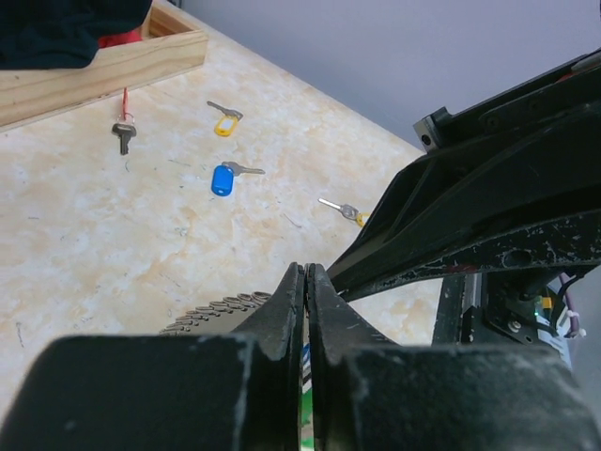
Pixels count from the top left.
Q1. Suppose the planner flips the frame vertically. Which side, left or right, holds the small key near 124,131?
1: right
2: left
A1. 2: left

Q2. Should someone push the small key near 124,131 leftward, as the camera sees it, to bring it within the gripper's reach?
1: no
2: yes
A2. 1: no

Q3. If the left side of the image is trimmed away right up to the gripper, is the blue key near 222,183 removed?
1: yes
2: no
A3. 1: yes

